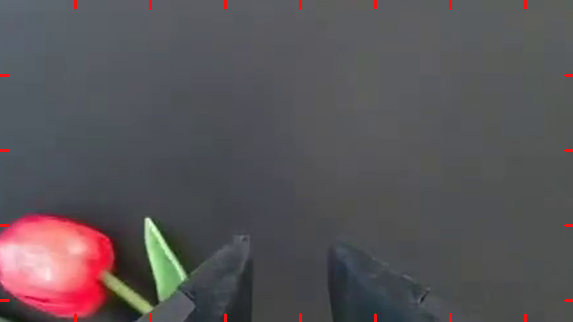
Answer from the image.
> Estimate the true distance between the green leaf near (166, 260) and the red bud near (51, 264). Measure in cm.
Approx. 4.6 centimetres
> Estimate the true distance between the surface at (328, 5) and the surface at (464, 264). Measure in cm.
Approx. 14.0 centimetres
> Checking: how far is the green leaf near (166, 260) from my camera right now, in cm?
Approx. 17.6 centimetres
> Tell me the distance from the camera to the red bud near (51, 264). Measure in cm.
Approx. 14.7 centimetres
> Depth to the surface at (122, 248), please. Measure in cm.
Approx. 18.3 centimetres
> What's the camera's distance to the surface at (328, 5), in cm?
Approx. 20.1 centimetres
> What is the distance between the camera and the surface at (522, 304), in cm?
Approx. 21.4 centimetres
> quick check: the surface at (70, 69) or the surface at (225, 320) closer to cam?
The surface at (225, 320)
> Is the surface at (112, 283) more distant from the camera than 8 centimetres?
Yes
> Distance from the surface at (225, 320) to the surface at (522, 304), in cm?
Approx. 20.5 centimetres
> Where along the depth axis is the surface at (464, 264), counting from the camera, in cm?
Approx. 21.0 centimetres
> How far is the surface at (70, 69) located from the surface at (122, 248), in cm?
Approx. 8.3 centimetres
